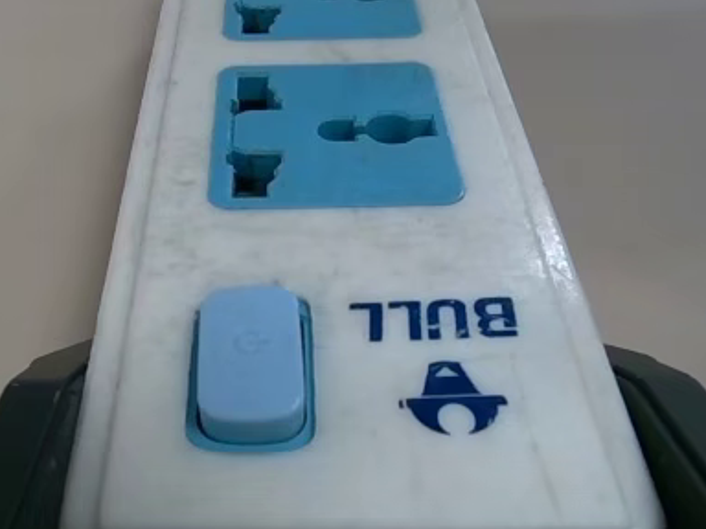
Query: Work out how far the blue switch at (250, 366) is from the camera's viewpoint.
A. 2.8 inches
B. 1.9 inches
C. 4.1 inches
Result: A. 2.8 inches
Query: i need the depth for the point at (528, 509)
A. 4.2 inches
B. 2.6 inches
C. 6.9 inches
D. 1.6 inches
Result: B. 2.6 inches
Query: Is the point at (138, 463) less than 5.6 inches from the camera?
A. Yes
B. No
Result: A. Yes
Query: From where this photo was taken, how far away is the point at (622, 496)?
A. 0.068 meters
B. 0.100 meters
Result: A. 0.068 meters
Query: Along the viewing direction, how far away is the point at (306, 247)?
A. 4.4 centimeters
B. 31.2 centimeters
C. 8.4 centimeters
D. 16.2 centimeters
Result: C. 8.4 centimeters
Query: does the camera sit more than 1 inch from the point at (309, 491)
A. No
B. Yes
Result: B. Yes
